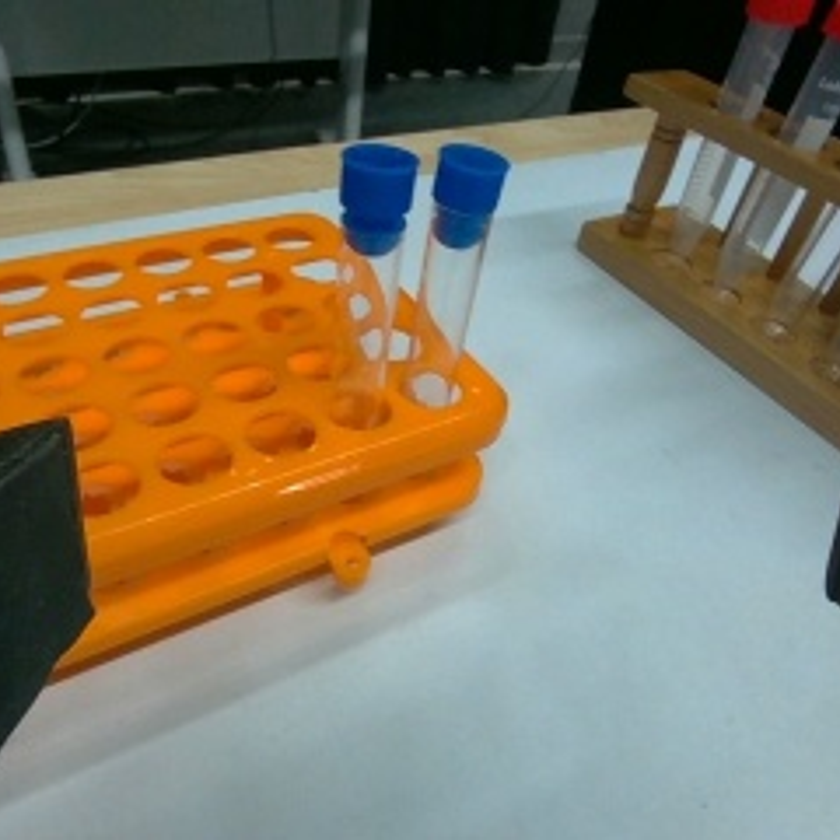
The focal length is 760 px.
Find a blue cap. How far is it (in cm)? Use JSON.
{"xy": [376, 187], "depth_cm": 15.4}
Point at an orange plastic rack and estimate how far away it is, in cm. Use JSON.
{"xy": [159, 337], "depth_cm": 21.6}
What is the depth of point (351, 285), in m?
0.172
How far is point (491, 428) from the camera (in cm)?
21.0
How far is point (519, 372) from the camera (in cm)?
30.2
